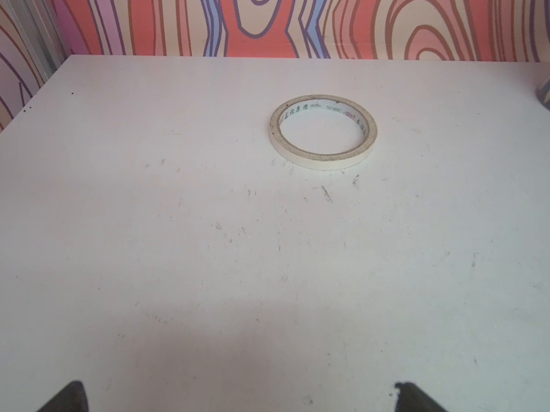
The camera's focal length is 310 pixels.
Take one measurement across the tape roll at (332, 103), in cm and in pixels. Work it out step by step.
Physical span ≈ 9.0 cm
Opposite edges: (270, 132), (377, 132)
Span in pixels = 377 − 270 = 107 px
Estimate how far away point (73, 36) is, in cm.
39.0
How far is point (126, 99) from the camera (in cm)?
32.5
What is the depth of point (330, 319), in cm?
17.8
